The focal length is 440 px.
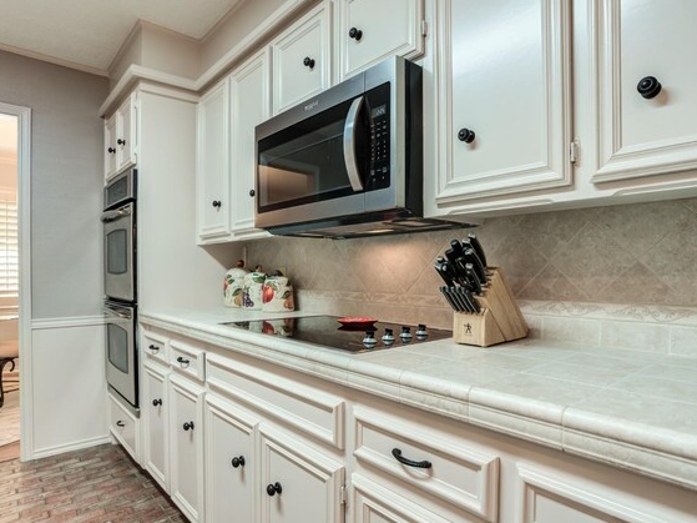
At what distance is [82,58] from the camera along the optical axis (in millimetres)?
2711

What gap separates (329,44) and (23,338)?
249 centimetres

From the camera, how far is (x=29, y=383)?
2.62m

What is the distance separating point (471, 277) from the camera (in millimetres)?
1206

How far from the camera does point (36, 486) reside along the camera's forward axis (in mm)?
2301

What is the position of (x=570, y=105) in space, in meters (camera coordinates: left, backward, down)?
(-0.49, -0.99, -0.35)

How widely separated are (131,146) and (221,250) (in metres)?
0.77

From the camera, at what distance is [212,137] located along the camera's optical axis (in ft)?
7.88

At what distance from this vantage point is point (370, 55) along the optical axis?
144cm

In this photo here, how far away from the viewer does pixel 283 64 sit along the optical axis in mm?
1842

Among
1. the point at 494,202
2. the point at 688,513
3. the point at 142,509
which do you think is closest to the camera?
the point at 688,513

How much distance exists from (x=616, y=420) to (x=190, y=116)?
101 inches

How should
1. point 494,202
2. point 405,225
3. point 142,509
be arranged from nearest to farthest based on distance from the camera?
point 494,202
point 405,225
point 142,509

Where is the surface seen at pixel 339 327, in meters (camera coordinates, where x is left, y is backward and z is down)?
(0.03, -1.64, 0.25)

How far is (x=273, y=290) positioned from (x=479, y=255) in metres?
1.28

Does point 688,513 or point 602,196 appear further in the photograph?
point 602,196

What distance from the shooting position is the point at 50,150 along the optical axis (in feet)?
8.87

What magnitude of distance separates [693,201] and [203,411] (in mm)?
1697

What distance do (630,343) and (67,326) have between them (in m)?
2.97

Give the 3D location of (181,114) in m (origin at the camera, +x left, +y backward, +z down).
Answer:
(0.97, -2.53, -0.86)

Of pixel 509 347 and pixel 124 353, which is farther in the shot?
pixel 124 353

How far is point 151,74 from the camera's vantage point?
7.76 feet

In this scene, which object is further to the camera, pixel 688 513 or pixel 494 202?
pixel 494 202
